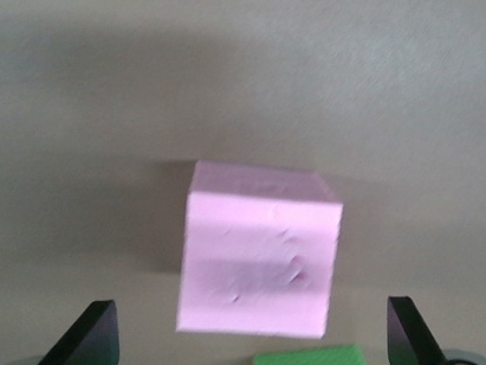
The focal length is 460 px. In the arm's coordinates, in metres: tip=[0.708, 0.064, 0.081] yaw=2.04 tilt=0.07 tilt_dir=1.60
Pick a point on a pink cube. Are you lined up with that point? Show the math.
Pink cube: at (259, 249)
Spot straight below the gripper: (252, 271)
Error right in the picture ~ 0.003 m
Error up in the picture ~ 0.010 m
Picture right, in the arm's axes = (cos(yaw), sin(yaw)) = (cos(2.04), sin(2.04)) = (-0.452, 0.892)
Picture up, in the arm's axes = (-sin(yaw), cos(yaw)) = (-0.892, -0.452)
Move = error right * picture right + error up * picture up = 0.003 * (-0.452, 0.892) + 0.010 * (-0.892, -0.452) = (-0.010, -0.002) m
Target = tip + move = (0.708, 0.064) + (-0.010, -0.002) = (0.698, 0.062) m
Length of the move = sqrt((-0.010)**2 + (-0.002)**2) = 0.010 m
Lined up (within 0.02 m)? 0.010 < 0.02, so yes
